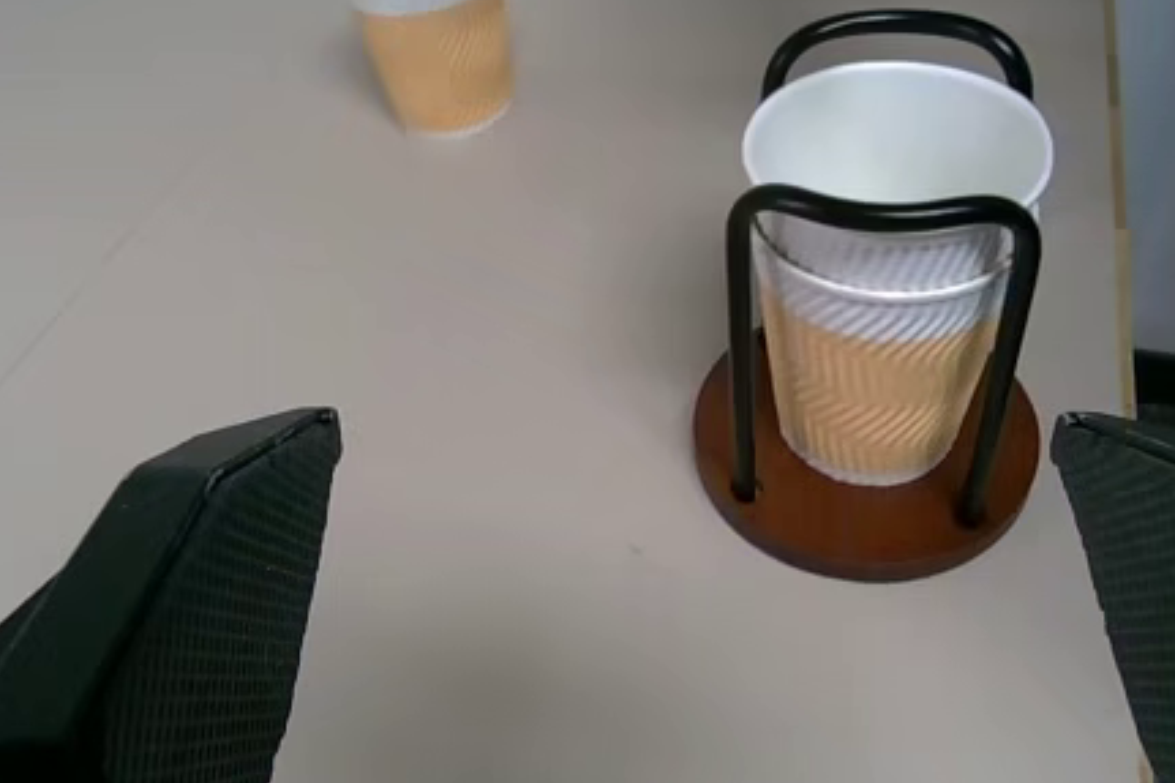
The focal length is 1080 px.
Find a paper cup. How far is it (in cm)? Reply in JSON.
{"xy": [456, 80], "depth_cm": 45.4}
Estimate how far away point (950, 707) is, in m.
0.272
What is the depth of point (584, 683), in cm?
28.9
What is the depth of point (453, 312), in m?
0.394
